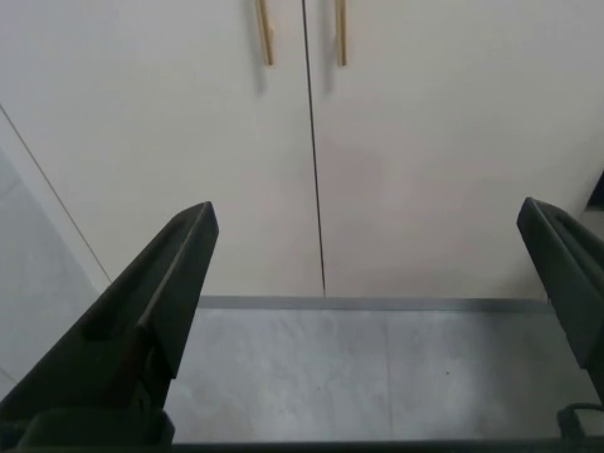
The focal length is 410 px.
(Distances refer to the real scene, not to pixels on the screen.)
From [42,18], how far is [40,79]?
7.9 centimetres

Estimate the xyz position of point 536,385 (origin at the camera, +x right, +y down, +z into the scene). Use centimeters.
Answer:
(44.1, 29.9, 72.1)

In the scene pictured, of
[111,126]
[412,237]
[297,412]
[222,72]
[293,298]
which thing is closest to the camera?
[222,72]

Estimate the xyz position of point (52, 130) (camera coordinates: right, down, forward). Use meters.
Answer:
(-0.333, -0.129, 0.578)

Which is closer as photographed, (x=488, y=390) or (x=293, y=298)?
(x=488, y=390)

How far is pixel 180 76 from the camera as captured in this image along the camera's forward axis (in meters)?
0.509

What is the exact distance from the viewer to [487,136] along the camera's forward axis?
0.522 metres

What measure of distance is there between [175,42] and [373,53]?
226mm

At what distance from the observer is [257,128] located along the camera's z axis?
550 mm

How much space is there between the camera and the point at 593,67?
447 mm

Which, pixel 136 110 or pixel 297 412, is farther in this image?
pixel 297 412

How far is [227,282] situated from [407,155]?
41.2 centimetres

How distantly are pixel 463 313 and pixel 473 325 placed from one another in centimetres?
3.4

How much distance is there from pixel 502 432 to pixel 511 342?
189 mm

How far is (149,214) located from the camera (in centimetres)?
67.0

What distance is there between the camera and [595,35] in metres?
0.423

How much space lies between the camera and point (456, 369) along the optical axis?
767 mm

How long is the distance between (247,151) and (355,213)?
0.188 metres

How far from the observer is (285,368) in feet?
2.664

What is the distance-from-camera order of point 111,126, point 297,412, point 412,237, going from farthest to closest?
1. point 297,412
2. point 412,237
3. point 111,126

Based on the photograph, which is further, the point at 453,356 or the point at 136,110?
the point at 453,356

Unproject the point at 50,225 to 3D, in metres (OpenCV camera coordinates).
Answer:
(-0.406, -0.001, 0.699)

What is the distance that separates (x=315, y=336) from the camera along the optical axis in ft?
2.823
